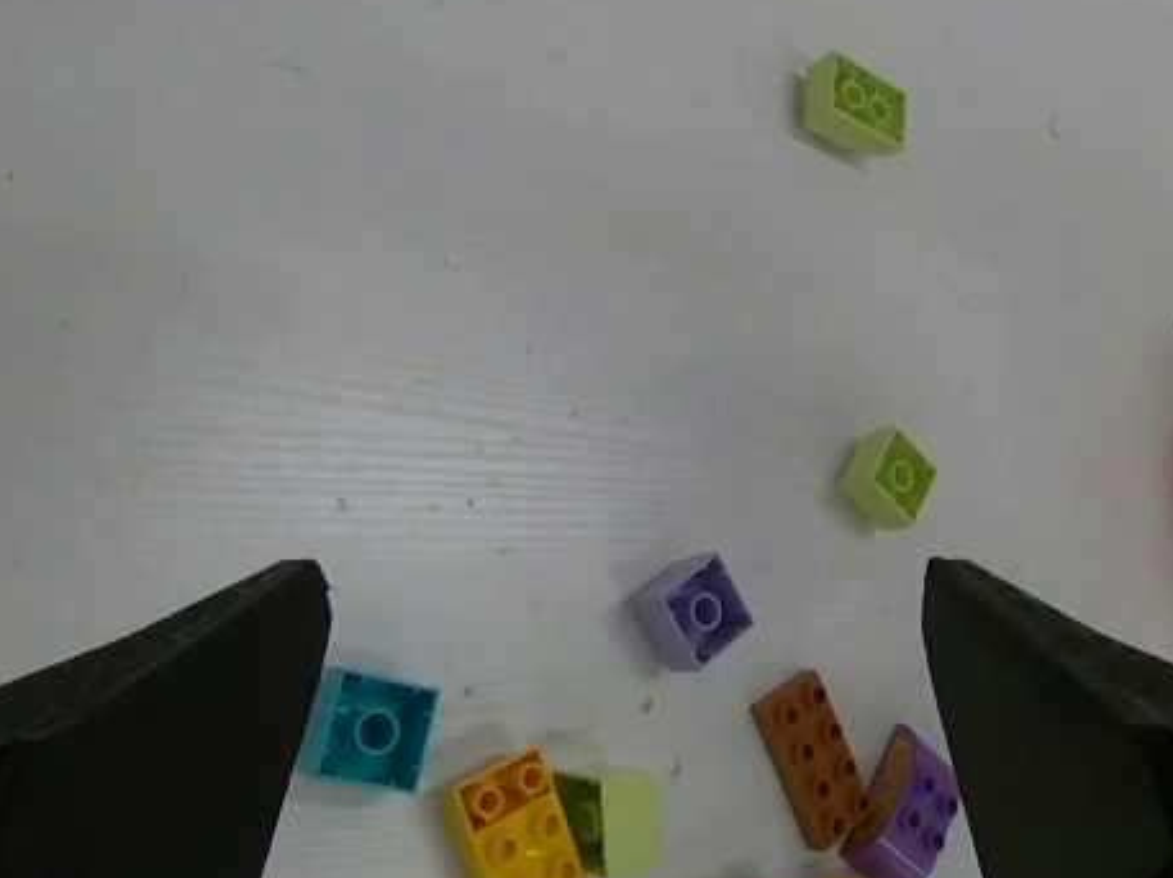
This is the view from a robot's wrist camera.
Which object lies further away from the lens, the pale green block at (850, 109) or the square purple brick at (691, 612)?
The pale green block

What's the grasp width for the square purple brick at (691, 612)?
Approximately 37 millimeters

Let's figure out how wide the pale green block at (850, 109) is.
Approximately 37 millimeters

How far does the pale green block at (850, 109) extend at its longest?
Approximately 53 millimeters

